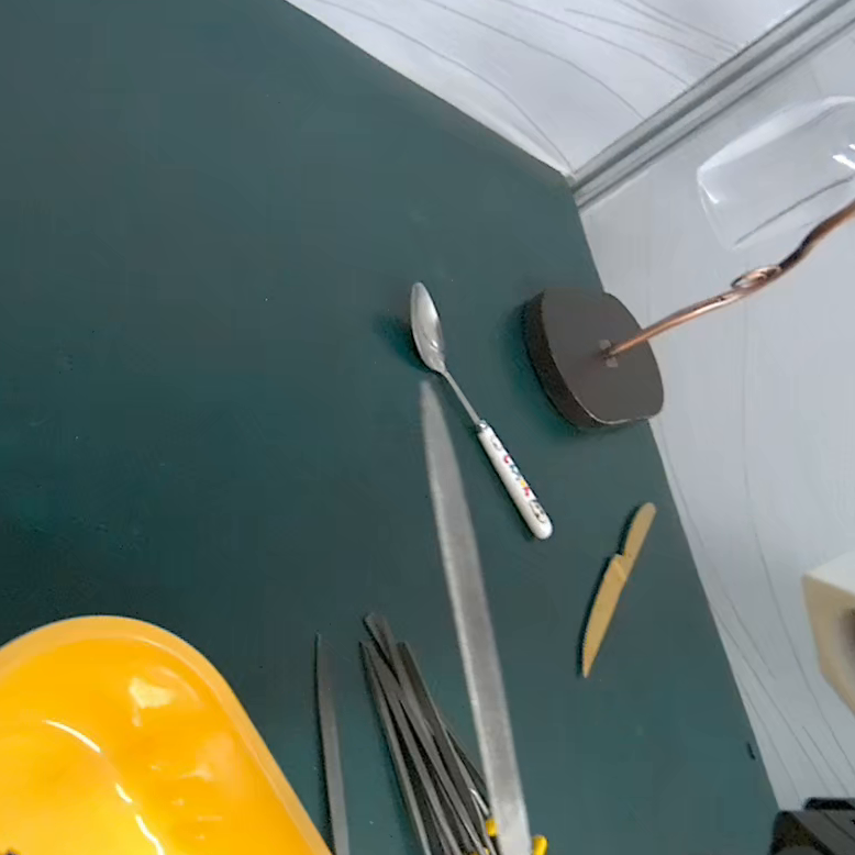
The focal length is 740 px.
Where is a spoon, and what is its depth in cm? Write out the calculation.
Location: (425, 325)
Endpoints: (411, 301), (538, 538)
Apparent size = √((538 - 411)² + (538 - 301)²) = 269 px
Real size ≈ 16.8 cm
Distance from the camera = focal length · real size / apparent size = 740 · 16.8 / 269 = 46.2 cm
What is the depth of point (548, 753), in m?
0.431
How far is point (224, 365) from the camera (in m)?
0.356
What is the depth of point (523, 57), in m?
0.628
